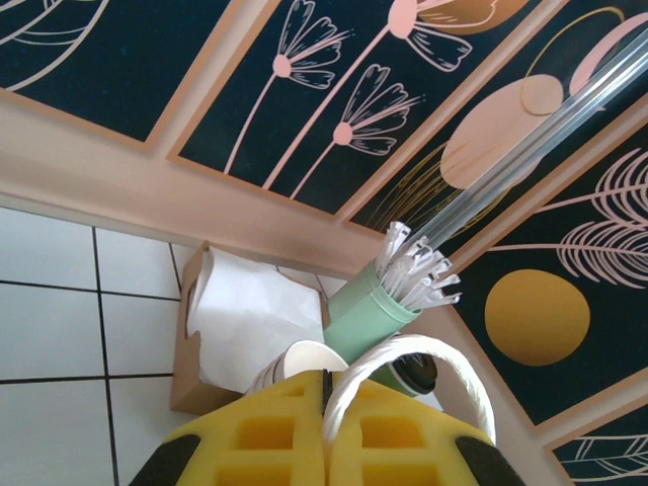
> does the spot at pixel (131, 149) exceed 90 centimetres in distance from the camera
No.
> how far between the spot at pixel (189, 315) and the spot at pixel (369, 410)
approx 41.1 centimetres
> From this vantage point, how far off is the spot at pixel (73, 131)?
Looks like 43.0 centimetres.
> Can you estimate how far the spot at pixel (131, 149) is from the spot at pixel (76, 156)?
Roughly 5.8 centimetres.
> What depth would a depth sensor at the camera report for the spot at pixel (189, 315)?
Its depth is about 44.9 centimetres.
> Is the camera closer to the spot at pixel (76, 156) than to the spot at pixel (102, 442)?
No.
